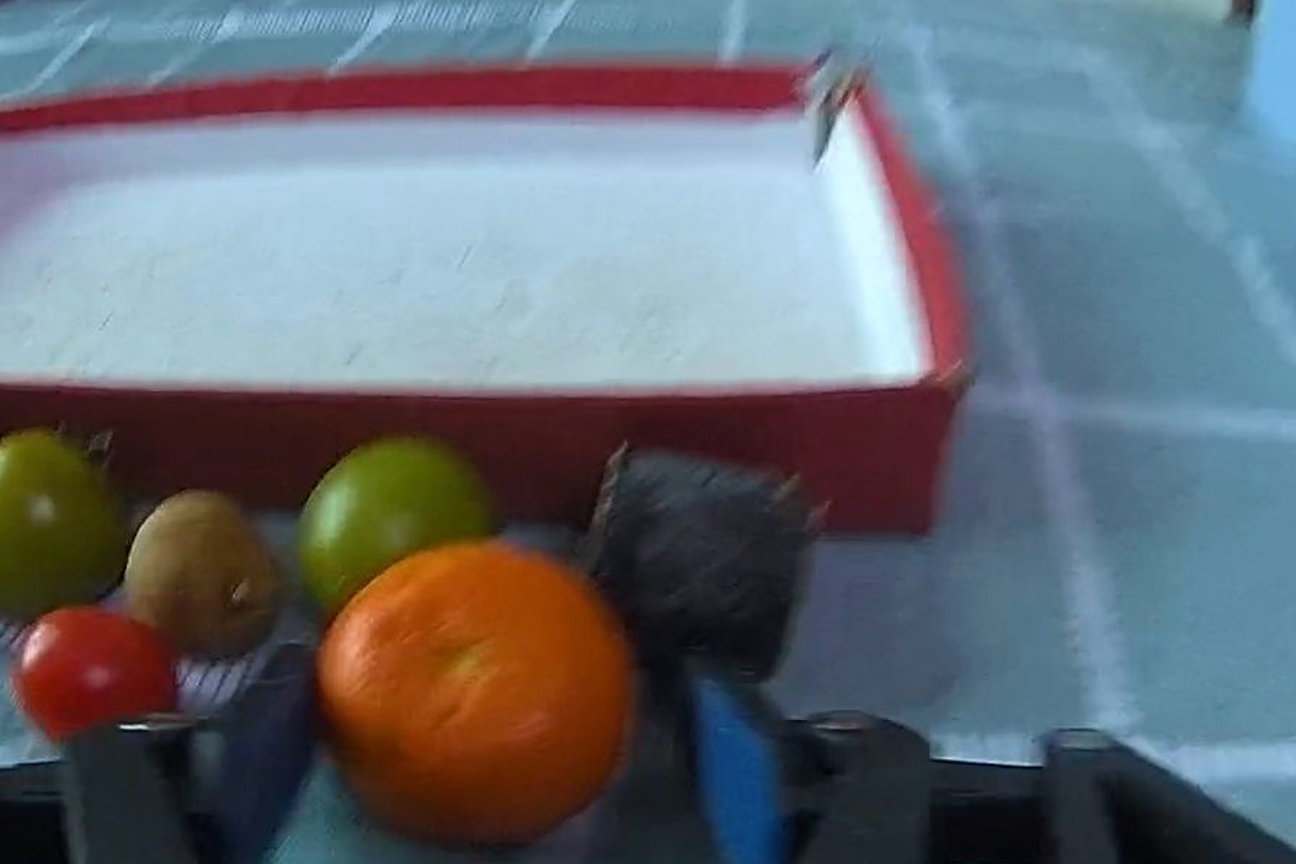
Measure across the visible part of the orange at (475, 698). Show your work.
Real size ≈ 4.2 cm
Edge pixels: (475, 541), (475, 844)
Size in the image = 844 − 541 = 303 px
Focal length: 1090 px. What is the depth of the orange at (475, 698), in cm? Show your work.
Distance from the camera = focal length × real size / size in the image = 1090 × 4.2 / 303 = 15.1 cm
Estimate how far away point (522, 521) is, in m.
0.21
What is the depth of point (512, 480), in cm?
20.0
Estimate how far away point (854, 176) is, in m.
0.30
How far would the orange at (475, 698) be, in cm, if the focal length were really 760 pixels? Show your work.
Distance from the camera = focal length × real size / size in the image = 760 × 4.2 / 303 = 10.5 cm
